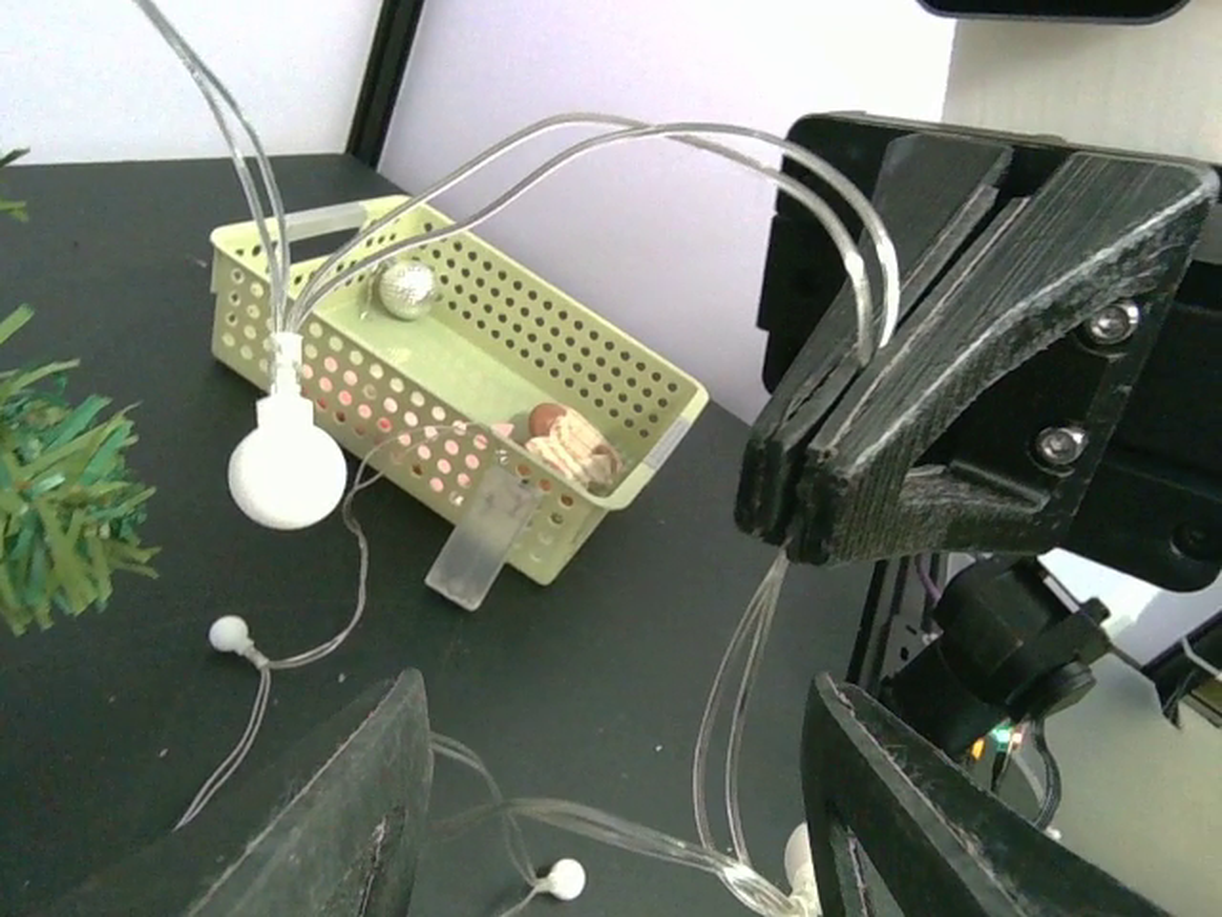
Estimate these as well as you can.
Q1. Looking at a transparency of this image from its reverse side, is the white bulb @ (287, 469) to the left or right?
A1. Right

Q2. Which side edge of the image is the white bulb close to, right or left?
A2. Left

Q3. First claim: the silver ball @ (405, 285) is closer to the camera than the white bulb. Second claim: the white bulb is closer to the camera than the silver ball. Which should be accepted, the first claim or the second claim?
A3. The second claim

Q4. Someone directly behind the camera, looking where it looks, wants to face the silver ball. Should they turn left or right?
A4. Left

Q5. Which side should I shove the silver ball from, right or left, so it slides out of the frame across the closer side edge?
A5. Right

